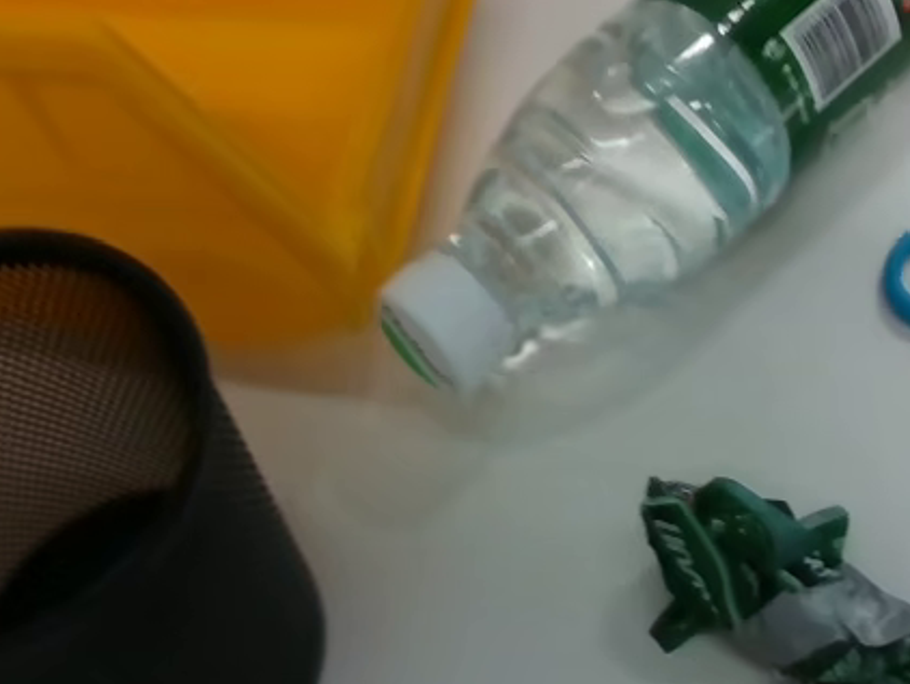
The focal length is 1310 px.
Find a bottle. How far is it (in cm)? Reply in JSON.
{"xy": [669, 132], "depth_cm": 30.9}
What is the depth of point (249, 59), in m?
0.406
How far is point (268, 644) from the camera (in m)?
0.269
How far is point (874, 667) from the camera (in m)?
0.275
